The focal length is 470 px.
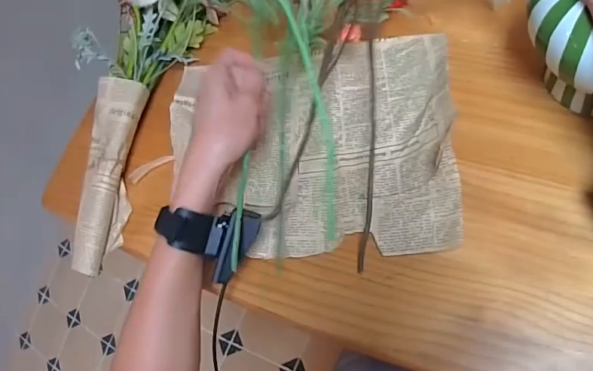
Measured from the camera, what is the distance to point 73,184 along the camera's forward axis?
0.632 m

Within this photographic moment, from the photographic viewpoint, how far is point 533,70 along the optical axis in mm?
463

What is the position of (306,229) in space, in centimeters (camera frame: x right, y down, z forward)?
(1.0, 4.5, 47.0)

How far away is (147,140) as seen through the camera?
61.3 centimetres

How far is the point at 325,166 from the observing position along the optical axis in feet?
1.629

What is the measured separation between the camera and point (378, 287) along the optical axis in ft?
1.405

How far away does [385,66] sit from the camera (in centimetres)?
52.7

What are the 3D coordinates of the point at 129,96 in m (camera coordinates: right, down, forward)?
(-0.220, -0.115, 0.575)

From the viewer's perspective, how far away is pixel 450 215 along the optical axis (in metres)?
0.414

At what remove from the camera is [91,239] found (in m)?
0.530

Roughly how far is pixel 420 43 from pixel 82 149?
49.3 centimetres

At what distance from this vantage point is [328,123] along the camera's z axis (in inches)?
20.25

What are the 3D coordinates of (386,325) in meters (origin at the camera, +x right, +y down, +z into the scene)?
(0.082, 0.129, 0.410)
